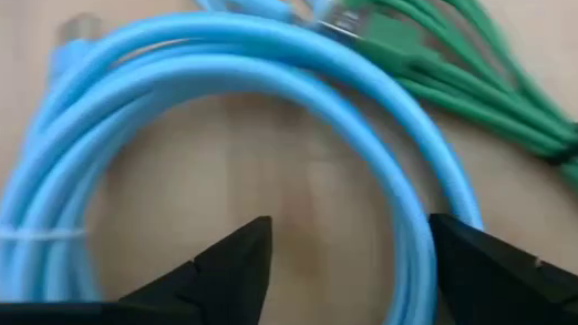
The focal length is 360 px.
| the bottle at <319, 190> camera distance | no bottle in view |
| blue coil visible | yes |
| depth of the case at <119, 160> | no case visible |
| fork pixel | not in view |
